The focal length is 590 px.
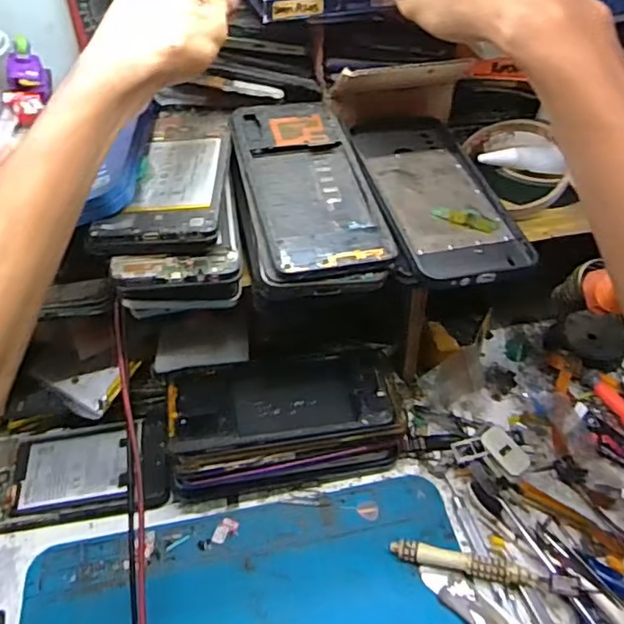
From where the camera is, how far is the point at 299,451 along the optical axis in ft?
1.331

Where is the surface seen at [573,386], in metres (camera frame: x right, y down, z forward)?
(0.224, 0.064, 0.502)

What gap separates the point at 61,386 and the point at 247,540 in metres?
0.187

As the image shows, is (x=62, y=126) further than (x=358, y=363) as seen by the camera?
No

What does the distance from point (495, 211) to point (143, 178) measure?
0.748 feet

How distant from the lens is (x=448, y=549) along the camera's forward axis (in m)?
0.407

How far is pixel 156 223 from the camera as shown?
1.089 feet

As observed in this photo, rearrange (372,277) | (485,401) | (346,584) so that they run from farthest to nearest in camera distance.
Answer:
1. (485,401)
2. (346,584)
3. (372,277)

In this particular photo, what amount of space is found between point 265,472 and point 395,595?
11.8 cm

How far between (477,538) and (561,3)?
33.2cm

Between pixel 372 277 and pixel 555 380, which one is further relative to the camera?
pixel 555 380

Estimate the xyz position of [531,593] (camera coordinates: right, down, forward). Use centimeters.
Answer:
(14.4, 18.5, 38.7)

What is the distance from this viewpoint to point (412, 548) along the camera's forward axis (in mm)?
399

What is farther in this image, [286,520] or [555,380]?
[555,380]

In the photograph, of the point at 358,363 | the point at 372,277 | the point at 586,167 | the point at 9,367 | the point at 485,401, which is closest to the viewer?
the point at 9,367

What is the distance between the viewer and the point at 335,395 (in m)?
0.424

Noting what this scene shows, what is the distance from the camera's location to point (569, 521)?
420 mm

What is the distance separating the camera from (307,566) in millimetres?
407

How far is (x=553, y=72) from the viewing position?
262 millimetres

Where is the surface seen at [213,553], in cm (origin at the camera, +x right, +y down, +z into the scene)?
(-6.9, 17.0, 41.3)

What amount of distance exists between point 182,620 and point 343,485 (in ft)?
0.471

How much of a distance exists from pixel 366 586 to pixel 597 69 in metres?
0.335

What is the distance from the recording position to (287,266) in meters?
0.327
